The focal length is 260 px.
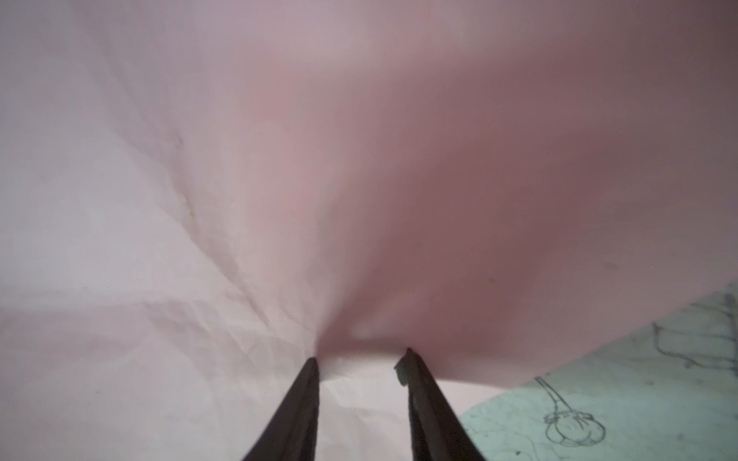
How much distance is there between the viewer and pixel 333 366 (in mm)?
96

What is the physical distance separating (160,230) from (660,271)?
0.443 feet

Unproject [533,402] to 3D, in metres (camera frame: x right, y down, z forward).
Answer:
(0.061, 0.059, 0.093)

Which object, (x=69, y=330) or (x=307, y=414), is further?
(x=69, y=330)

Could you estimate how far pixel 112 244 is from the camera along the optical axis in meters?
0.082

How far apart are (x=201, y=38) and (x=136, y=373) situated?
0.122 metres

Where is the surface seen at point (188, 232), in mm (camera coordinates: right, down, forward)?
(-52, 2, 77)

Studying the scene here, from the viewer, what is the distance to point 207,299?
0.286 ft

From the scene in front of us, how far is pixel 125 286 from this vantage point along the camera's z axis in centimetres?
8.8

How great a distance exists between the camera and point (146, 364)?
0.104 metres

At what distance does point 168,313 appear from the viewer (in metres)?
0.091

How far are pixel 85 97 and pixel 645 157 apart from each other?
12.7 centimetres

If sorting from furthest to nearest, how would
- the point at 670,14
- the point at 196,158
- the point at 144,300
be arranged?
the point at 144,300, the point at 196,158, the point at 670,14

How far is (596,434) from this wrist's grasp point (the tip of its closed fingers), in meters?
0.090

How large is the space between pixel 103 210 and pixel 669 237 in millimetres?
149

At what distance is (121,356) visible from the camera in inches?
4.05

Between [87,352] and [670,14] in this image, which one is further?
[87,352]

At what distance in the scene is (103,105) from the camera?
0.211 feet

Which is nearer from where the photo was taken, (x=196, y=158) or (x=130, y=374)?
(x=196, y=158)

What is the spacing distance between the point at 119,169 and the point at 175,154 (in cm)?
1.8

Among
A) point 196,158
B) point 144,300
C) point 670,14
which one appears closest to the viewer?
point 670,14

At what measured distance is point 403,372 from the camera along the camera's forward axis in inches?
3.68

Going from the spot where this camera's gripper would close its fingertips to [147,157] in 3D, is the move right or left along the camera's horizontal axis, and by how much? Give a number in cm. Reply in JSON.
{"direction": "left", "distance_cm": 5.6}

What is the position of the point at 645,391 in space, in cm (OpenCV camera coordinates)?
(9.0, 5.0, 8.2)

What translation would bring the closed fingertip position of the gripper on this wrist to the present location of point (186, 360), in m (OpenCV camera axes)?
(-0.067, -0.001, 0.006)

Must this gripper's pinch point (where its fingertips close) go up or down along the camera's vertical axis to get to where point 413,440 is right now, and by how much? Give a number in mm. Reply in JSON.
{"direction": "down", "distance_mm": 18}
